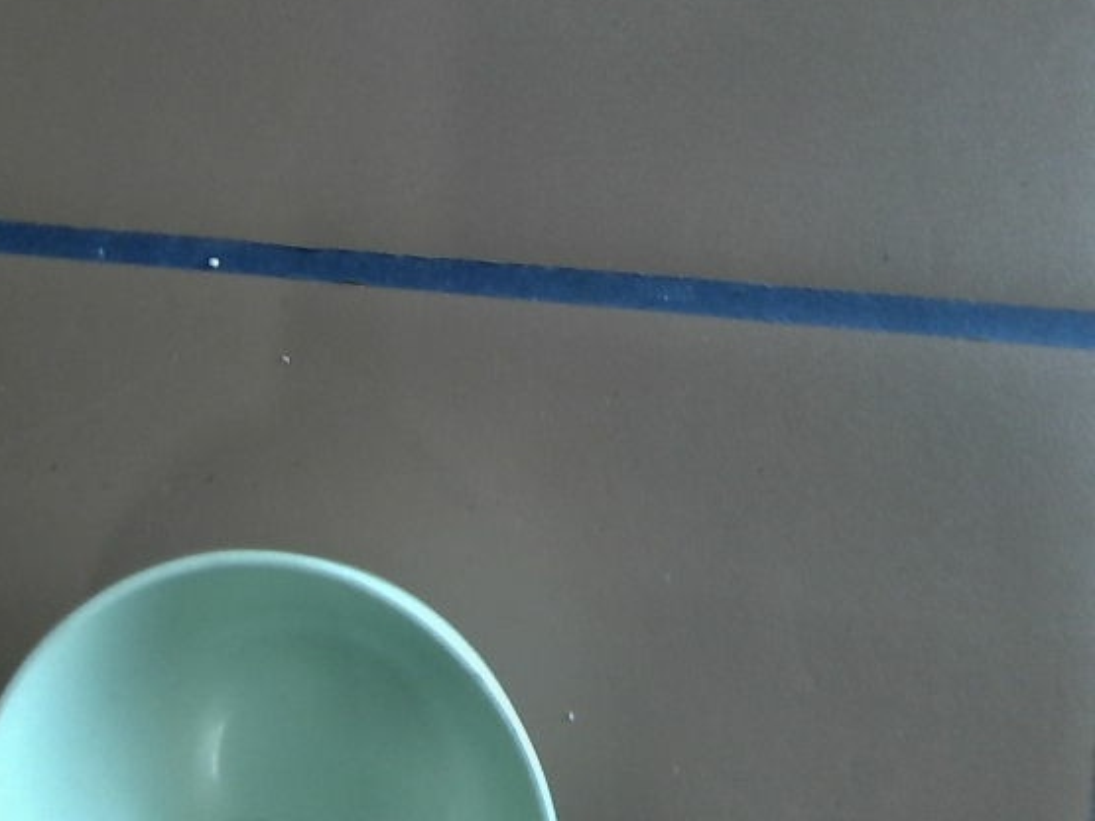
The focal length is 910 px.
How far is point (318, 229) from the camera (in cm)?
25.9
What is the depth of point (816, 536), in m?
0.239
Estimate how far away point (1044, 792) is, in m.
0.230
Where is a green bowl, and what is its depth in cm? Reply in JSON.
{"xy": [225, 684], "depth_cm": 23.6}
